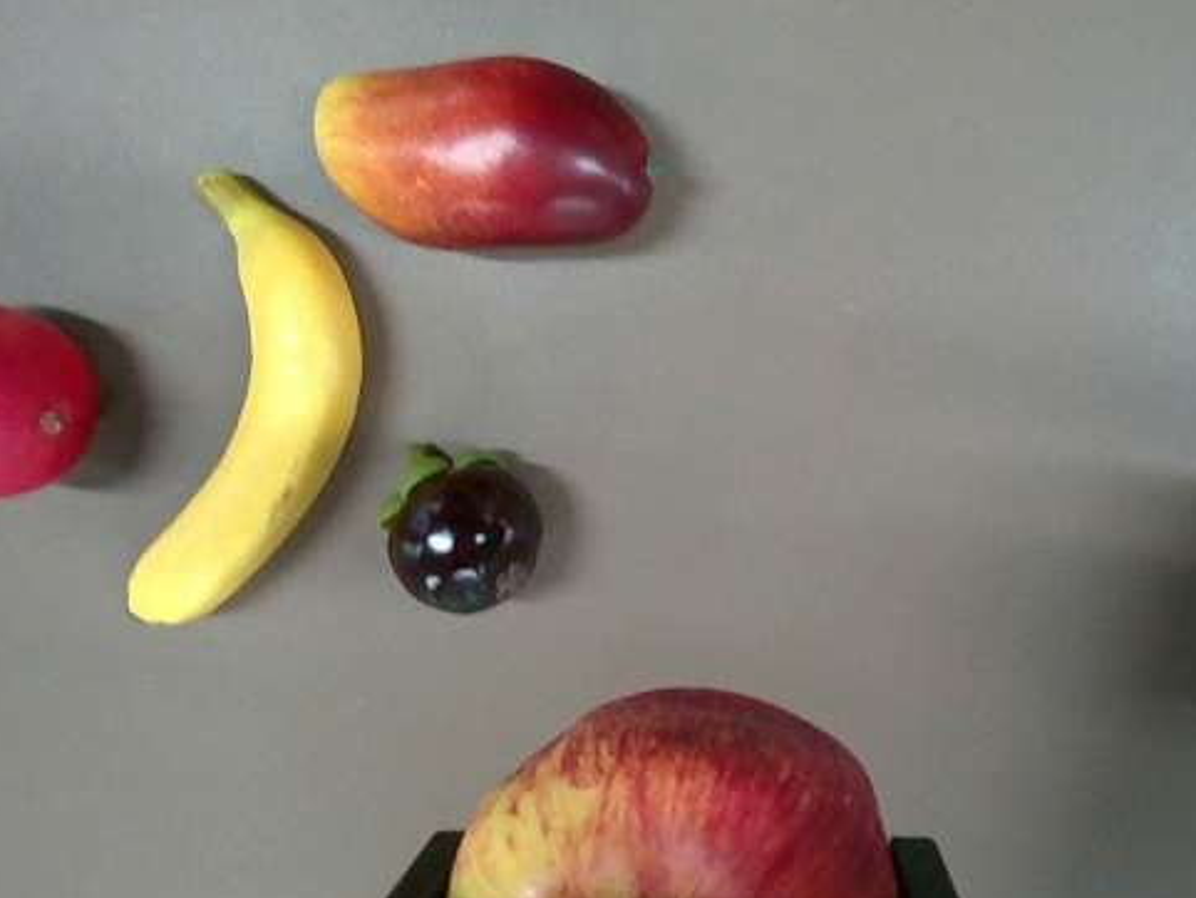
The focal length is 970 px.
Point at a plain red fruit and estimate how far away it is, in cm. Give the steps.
Location: (11, 395)
Edge pixels: (21, 313), (21, 492)
Apparent size = 492 - 313 = 179 px
Physical size ~ 6.9 cm
Distance from the camera = focal length * physical size / apparent size = 970 * 6.9 / 179 = 37.4 cm
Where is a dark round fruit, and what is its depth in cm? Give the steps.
Location: (465, 532)
Edge pixels: (400, 582), (530, 495)
Apparent size = sqrt((530 - 400)**2 + (582 - 495)**2) = 156 px
Physical size ~ 6.0 cm
Distance from the camera = focal length * physical size / apparent size = 970 * 6.0 / 156 = 37.3 cm
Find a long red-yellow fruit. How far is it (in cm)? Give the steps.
Location: (487, 150)
Edge pixels: (322, 159), (649, 148)
Apparent size = sqrt((649 - 322)**2 + (159 - 148)**2) = 327 px
Physical size ~ 11.5 cm
Distance from the camera = focal length * physical size / apparent size = 970 * 11.5 / 327 = 34.1 cm
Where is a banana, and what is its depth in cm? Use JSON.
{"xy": [251, 420], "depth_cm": 37.1}
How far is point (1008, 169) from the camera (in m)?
0.36
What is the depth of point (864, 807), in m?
0.14
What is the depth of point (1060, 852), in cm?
44.6
